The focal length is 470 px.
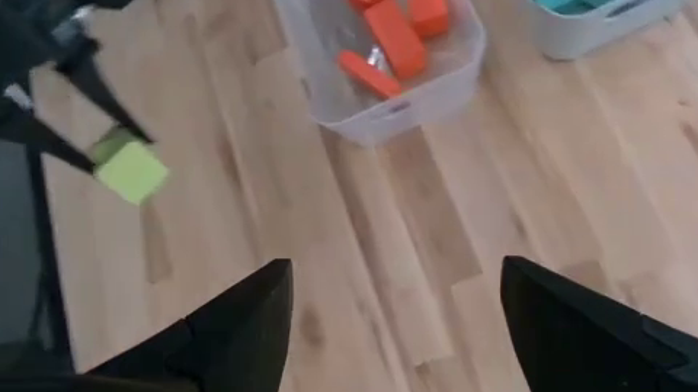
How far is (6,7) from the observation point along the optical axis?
199mm

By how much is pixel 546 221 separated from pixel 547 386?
0.307 metres

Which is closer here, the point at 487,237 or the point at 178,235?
the point at 487,237

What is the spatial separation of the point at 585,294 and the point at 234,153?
0.415 metres

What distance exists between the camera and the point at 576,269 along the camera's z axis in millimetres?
354

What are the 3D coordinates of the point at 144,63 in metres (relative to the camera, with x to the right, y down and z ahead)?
(-0.225, -0.147, 0.523)

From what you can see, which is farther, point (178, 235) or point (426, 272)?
point (178, 235)

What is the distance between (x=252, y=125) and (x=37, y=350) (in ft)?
1.003

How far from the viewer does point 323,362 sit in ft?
1.309

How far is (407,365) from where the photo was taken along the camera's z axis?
1.240 feet

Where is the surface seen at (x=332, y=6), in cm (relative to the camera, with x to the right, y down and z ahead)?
(-1.6, -18.6, 46.3)

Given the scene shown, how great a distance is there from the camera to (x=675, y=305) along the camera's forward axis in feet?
1.082

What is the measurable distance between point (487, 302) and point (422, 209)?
0.300 feet

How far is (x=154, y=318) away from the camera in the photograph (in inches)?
17.95

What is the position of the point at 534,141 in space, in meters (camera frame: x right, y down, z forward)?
(0.152, -0.045, 0.382)

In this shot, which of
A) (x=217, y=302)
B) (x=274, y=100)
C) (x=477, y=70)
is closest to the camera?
(x=217, y=302)

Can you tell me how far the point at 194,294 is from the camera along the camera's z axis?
0.448 m

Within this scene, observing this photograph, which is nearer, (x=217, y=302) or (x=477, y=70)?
(x=217, y=302)

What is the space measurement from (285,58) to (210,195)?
0.505ft

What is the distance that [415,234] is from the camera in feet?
1.301

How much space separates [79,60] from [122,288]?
27.2 cm

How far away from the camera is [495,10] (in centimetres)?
41.2

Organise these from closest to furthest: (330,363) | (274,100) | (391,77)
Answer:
(330,363), (391,77), (274,100)
